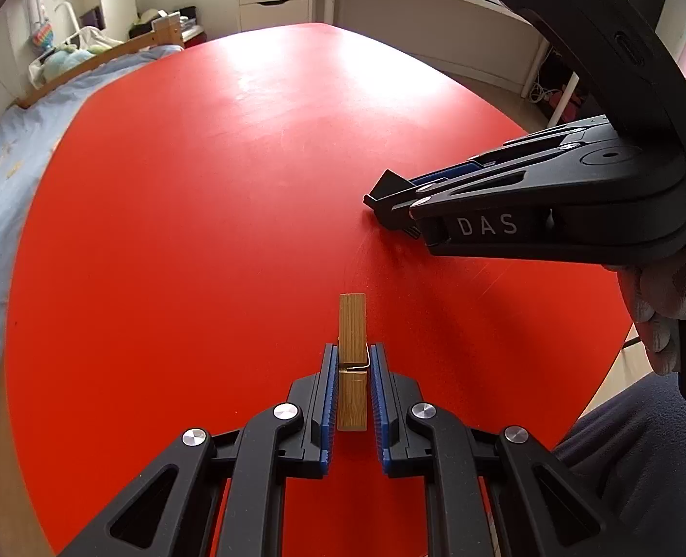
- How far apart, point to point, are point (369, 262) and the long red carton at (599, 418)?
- Not in this picture.
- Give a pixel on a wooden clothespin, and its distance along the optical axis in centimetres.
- (353, 335), 12.3 cm
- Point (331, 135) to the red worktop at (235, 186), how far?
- Approximately 8.8 cm.
